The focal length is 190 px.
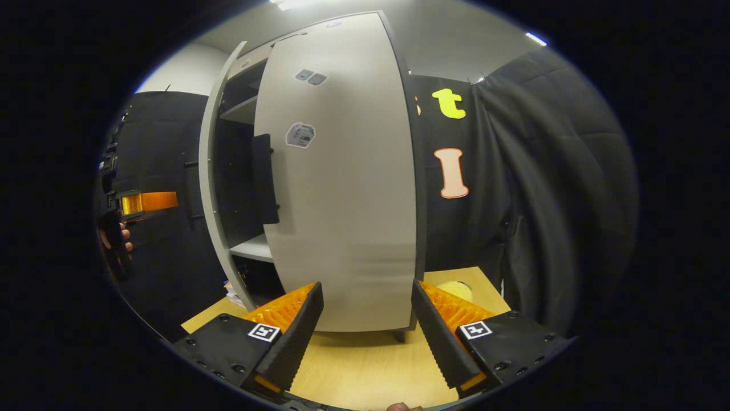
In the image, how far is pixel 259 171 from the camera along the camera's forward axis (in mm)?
214

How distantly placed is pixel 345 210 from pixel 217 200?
0.40 metres

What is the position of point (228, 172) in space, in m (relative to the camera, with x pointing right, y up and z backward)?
(-0.410, 0.125, -0.417)

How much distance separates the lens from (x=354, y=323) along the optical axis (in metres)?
0.32

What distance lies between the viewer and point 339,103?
23.1cm

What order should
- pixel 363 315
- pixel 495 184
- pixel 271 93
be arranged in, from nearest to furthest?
pixel 271 93, pixel 363 315, pixel 495 184

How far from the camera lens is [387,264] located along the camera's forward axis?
11.53 inches

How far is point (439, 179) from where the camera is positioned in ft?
2.97

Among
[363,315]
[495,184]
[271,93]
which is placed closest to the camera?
[271,93]

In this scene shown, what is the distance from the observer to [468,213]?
94.0 centimetres

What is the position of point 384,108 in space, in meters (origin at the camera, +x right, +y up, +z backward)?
(0.029, 0.175, -0.237)

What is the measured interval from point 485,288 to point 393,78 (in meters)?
0.83

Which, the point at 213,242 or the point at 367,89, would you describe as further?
the point at 213,242

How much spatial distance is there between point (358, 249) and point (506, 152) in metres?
1.02

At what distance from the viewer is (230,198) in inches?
16.98

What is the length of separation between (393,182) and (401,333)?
0.47 m

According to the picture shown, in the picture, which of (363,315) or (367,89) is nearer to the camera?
(367,89)

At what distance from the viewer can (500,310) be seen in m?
0.40

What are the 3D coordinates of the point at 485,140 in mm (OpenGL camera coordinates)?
(738, 484, -870)

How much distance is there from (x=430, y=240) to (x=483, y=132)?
0.84 m

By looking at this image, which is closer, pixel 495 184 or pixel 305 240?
pixel 305 240

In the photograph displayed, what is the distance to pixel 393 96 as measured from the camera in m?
0.23

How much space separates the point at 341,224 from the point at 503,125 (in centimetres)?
111.5
